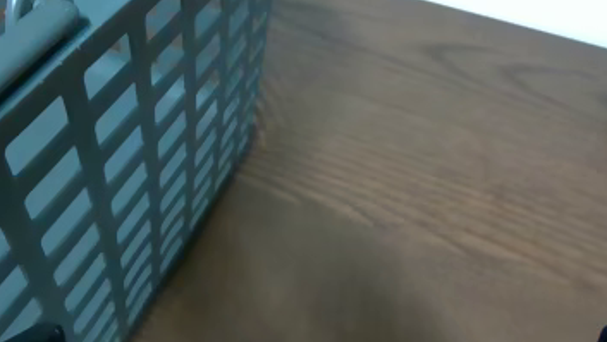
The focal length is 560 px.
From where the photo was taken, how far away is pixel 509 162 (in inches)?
19.42

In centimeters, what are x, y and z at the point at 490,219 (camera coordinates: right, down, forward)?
(15.3, 3.9, 45.2)

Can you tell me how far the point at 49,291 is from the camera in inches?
8.38

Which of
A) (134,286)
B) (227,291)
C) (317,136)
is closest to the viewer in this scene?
(134,286)

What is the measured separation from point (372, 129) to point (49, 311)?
0.34 m

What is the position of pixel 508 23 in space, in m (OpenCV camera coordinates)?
(0.238, -0.172, 0.635)

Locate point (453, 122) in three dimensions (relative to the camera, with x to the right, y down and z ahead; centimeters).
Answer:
(14.1, -4.5, 52.1)

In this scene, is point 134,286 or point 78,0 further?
point 134,286

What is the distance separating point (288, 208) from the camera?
0.44 metres

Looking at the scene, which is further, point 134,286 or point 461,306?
point 461,306

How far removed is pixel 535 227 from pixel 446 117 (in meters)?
0.13

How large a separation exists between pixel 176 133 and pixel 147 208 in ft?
0.13

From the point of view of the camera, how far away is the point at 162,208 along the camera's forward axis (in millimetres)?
299

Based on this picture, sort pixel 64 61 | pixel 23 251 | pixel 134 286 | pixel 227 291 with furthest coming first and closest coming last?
pixel 227 291 > pixel 134 286 > pixel 23 251 > pixel 64 61

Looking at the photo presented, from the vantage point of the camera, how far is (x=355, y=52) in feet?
1.89

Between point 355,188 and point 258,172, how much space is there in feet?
0.26

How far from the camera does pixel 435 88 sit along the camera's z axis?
550mm

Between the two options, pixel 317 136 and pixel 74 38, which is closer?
pixel 74 38

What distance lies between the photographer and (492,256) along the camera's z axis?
42.7cm

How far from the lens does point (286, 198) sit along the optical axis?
0.45 m

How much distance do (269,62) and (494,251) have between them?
0.919ft

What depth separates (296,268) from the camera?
0.41 metres

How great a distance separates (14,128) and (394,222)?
1.121ft
